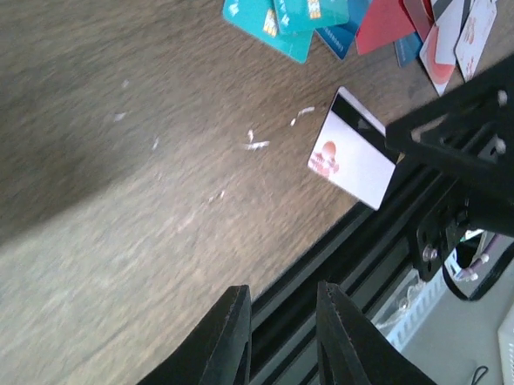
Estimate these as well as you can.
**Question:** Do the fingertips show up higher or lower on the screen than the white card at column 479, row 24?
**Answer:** Lower.

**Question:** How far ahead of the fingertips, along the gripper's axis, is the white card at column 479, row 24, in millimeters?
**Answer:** 268 millimeters.

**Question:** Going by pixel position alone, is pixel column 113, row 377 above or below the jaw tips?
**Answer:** Below.

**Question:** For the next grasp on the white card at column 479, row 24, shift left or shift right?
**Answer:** Right.

